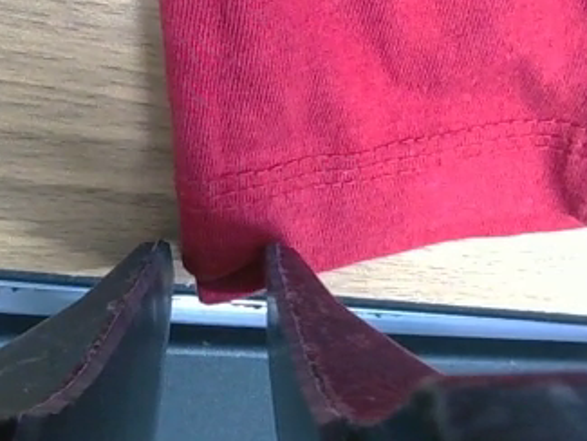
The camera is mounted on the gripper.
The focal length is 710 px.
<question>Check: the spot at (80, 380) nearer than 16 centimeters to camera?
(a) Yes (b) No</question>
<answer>a</answer>
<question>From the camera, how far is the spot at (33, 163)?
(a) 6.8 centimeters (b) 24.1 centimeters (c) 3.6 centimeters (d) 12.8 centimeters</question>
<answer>d</answer>
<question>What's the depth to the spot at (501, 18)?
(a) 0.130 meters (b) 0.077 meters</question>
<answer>a</answer>
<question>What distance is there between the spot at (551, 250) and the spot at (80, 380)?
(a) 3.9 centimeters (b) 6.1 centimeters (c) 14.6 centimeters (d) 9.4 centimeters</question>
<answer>c</answer>
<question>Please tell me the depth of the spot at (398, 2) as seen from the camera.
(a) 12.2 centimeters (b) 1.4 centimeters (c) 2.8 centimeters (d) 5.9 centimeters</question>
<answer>a</answer>
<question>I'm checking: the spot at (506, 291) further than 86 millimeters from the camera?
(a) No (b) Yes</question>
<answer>b</answer>
